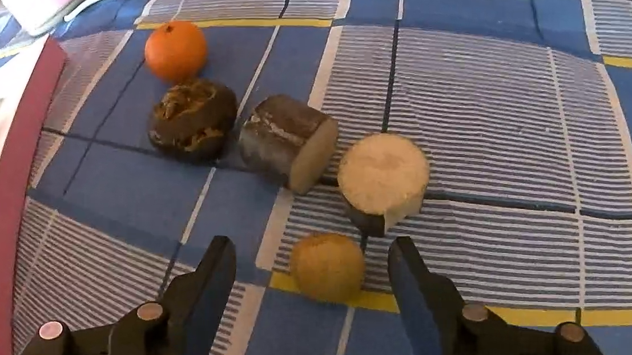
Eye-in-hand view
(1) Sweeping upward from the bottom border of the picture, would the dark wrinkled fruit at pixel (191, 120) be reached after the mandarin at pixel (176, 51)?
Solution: no
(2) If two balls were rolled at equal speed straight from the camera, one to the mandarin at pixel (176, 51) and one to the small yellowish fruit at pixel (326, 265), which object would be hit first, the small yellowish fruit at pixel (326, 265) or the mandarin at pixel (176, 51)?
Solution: the small yellowish fruit
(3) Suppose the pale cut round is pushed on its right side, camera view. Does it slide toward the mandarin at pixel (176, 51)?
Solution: yes
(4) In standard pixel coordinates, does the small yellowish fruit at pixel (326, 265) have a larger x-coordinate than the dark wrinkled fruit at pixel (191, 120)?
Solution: yes
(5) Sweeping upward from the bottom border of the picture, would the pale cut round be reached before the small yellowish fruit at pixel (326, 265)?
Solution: no
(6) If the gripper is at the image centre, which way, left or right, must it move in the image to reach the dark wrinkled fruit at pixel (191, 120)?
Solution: left
